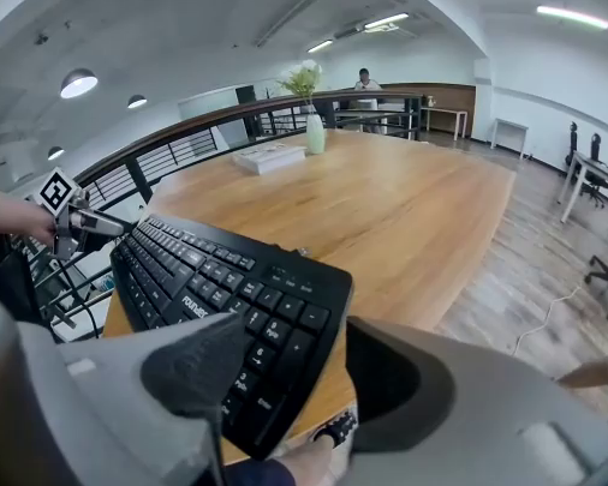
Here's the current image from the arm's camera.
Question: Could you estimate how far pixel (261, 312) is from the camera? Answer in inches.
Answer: 5.1 in

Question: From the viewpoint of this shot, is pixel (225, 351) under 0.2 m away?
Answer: yes

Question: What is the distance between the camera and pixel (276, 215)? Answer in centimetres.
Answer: 30.8 cm

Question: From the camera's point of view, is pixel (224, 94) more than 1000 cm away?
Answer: no

